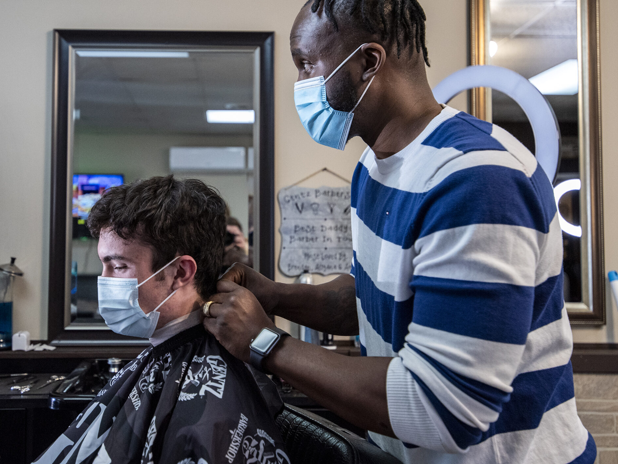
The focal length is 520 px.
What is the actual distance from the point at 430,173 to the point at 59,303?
2015 millimetres

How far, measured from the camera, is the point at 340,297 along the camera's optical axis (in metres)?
1.35

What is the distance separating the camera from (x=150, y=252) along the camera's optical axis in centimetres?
124

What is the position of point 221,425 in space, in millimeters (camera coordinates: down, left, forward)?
(401, 182, 1077)

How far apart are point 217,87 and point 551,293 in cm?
190

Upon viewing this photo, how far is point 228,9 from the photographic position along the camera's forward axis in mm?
2436

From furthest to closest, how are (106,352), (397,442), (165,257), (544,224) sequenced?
(106,352) > (165,257) > (397,442) > (544,224)

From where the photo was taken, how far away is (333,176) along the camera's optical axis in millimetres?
2483

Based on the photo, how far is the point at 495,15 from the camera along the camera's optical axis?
2.52 m

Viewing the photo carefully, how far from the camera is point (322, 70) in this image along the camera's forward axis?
1.08 metres

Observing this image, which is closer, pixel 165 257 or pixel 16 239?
pixel 165 257

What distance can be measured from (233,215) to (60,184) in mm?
800

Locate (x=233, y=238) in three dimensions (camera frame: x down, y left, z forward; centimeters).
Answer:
(3, 35, 240)

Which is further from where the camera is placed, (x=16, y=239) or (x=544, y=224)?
(x=16, y=239)

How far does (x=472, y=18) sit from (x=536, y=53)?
0.34 metres

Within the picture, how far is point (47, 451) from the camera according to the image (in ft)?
4.02

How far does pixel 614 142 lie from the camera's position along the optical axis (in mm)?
2529

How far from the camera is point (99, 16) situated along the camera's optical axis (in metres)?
2.39

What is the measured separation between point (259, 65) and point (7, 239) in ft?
4.69

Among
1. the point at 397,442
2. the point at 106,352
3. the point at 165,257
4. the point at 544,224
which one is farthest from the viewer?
the point at 106,352

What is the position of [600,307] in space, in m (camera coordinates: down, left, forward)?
(0.34, -1.32, 2.46)

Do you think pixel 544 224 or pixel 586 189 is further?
pixel 586 189

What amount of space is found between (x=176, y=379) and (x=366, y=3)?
2.97 ft
